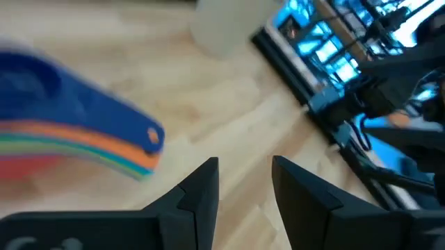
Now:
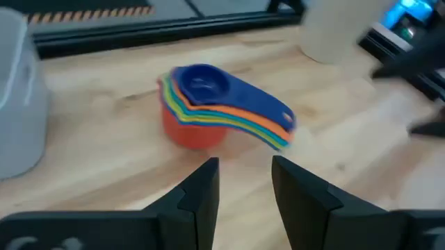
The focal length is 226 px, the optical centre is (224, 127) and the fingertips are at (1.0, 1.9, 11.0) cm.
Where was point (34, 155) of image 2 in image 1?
out of view
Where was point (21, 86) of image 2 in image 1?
out of view
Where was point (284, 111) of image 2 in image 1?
[151, 126]
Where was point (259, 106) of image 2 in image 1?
[108, 121]
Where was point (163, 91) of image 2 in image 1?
out of view
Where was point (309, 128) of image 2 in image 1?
[187, 136]
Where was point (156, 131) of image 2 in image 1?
out of view
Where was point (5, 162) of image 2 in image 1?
out of view
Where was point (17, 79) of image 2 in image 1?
out of view
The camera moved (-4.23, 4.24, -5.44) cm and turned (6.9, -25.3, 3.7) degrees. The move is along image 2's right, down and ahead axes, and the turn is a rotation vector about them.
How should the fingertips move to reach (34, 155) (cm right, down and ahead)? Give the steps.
In image 1: out of view, so can't triangulate
Depth by eye ≈ 21.4 cm
Right of the camera ≈ -18.3 cm
Down from the camera ≈ 2.7 cm
From the fingertips = (right, down, depth) - fingertips = (-18.3, 2.7, 21.4) - (1.0, 1.9, 11.0) = (-19.3, 0.8, 10.4) cm
Would the fingertips close on that exact spot? no
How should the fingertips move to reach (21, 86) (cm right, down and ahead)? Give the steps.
In image 1: out of view, so can't triangulate
Depth by eye ≈ 19.2 cm
Right of the camera ≈ -17.5 cm
Down from the camera ≈ -3.5 cm
From the fingertips = (right, down, depth) - fingertips = (-17.5, -3.5, 19.2) - (1.0, 1.9, 11.0) = (-18.5, -5.4, 8.2) cm
Would the fingertips close on that exact spot? no
